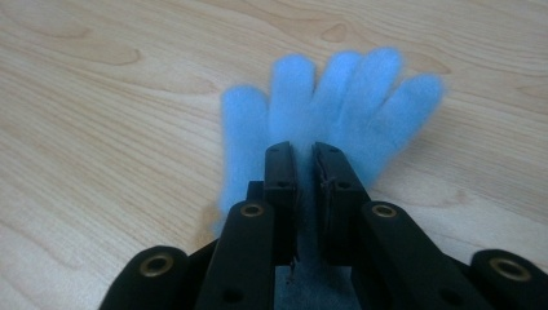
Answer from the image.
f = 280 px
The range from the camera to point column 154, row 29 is 15.9cm.
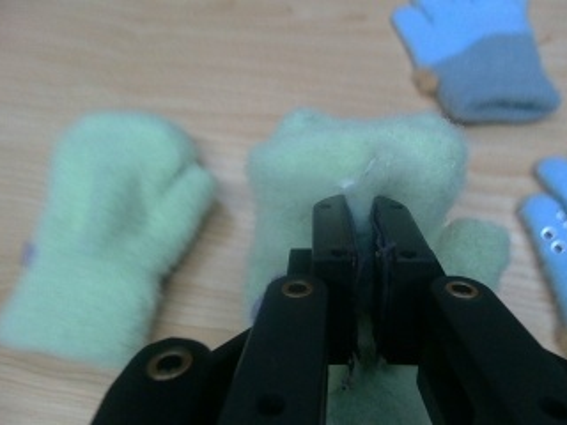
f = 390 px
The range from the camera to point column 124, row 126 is 18.1cm.
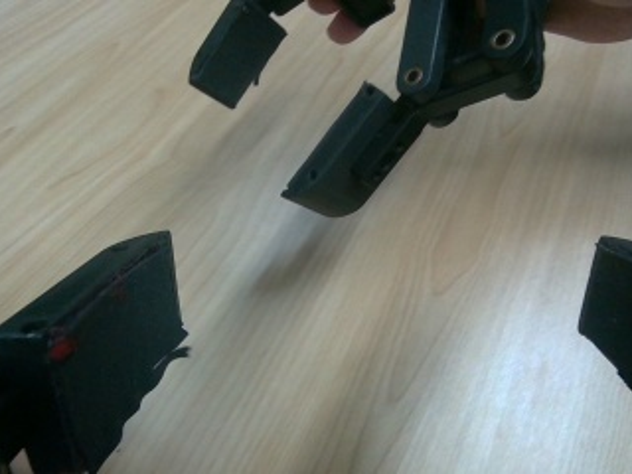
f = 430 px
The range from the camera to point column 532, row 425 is 18.3cm.
